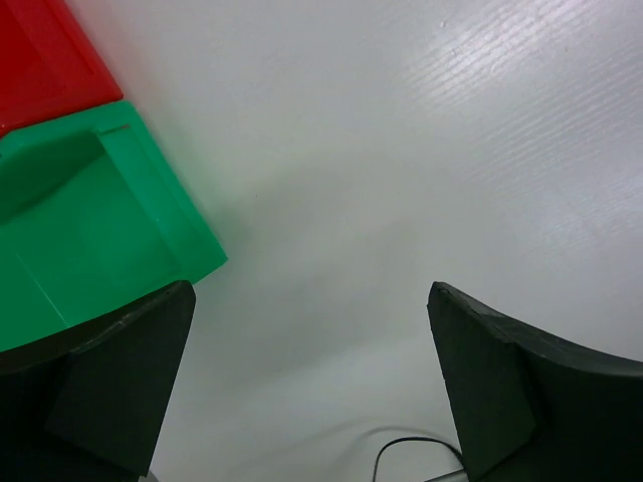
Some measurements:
forward distance from the fingertips along the approach axis to the green bin at pixel (90,231) (millimetres)	117
lateral gap from the jaws to the green bin at pixel (90,231) (millimetres)	left 174
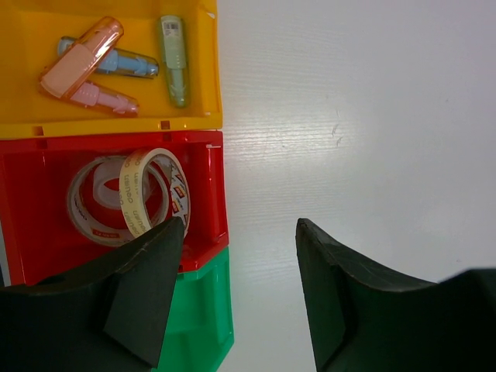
forward distance from the fingertips along the approach axis to the yellow bin at pixel (23,116) (millimetres)	131
lateral gap from the jaws to the yellow bin at pixel (23,116) (millimetres)	left 190
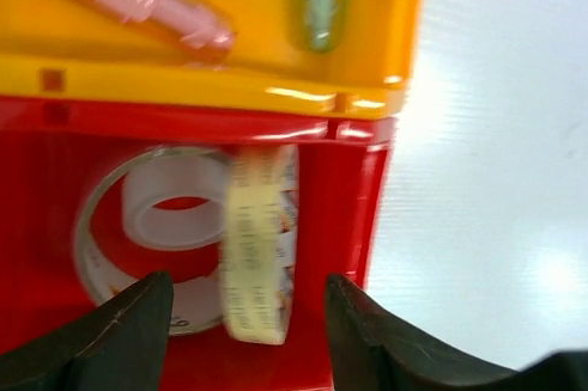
forward distance from the fingertips along the approach axis to the yellow bin at pixel (165,75) (millimetres)	40
lateral gap from the jaws to the yellow bin at pixel (165,75) (millimetres)	left 23
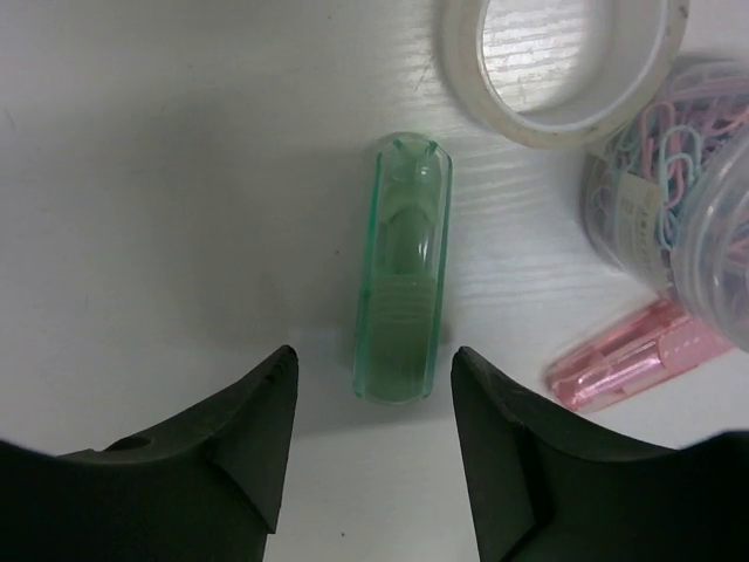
forward distance from the fingertips along the approach axis to the green capsule at pixel (404,268) (millimetres)	15
lateral gap from the jaws to the pink capsule at pixel (626,357) (millimetres)	right 91
